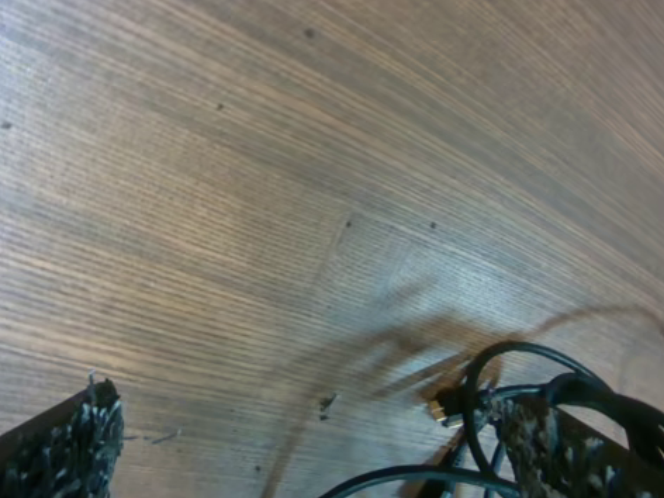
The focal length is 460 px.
The spot at (252, 20) appears at a camera distance of 171 mm.
The spot at (467, 325) appears at a camera distance of 249 mm.
The spot at (452, 106) appears at a camera distance of 216 mm.
The spot at (547, 425) appears at a camera distance of 82 mm.
The spot at (425, 464) appears at a camera distance of 258 mm.
The spot at (7, 464) appears at a camera distance of 60 mm.
The straight-line distance between the spot at (425, 464) and the spot at (252, 20) is 241 mm.
